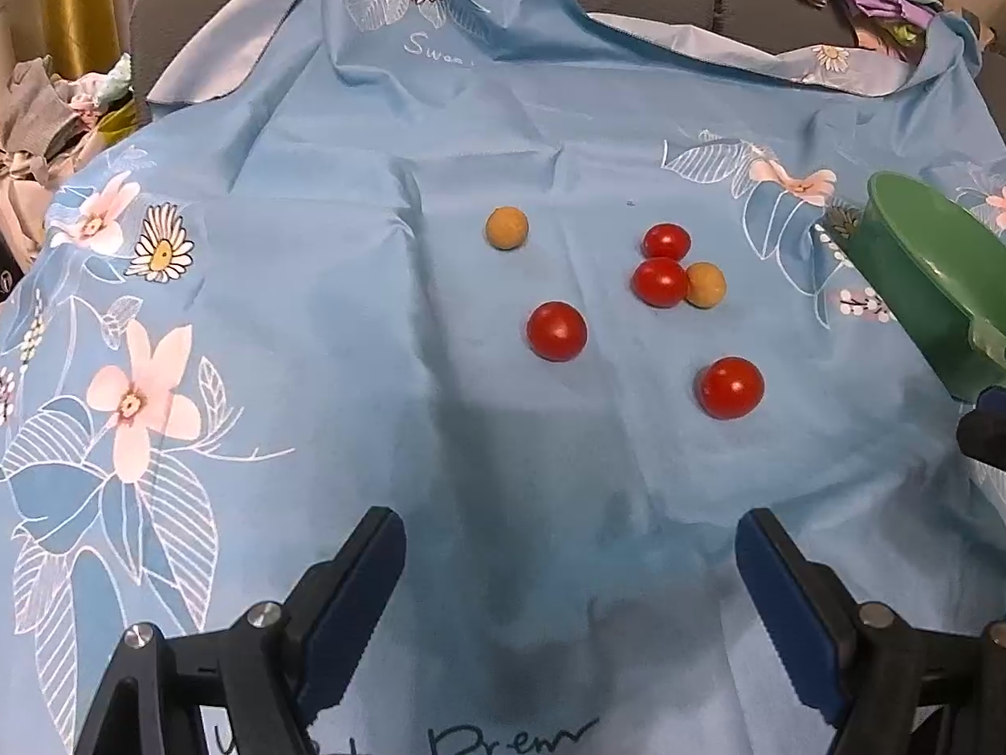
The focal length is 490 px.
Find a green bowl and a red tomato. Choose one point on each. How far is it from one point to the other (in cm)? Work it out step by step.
Green bowl: pixel (956, 313), depth ≈ 22.6 cm
Red tomato: pixel (728, 389), depth ≈ 22.2 cm
Difference across the image ≈ 16.0 cm
Depth difference = 22.6 − 22.2 = 0.4 cm
Distance = √(difference across the image² + depth difference²) = √(16.0² + 0.4²) = 16.0 cm
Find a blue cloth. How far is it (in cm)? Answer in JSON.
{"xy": [264, 324], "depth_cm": 21.3}
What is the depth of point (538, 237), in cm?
29.3
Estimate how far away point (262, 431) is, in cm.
18.5
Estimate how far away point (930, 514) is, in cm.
21.3
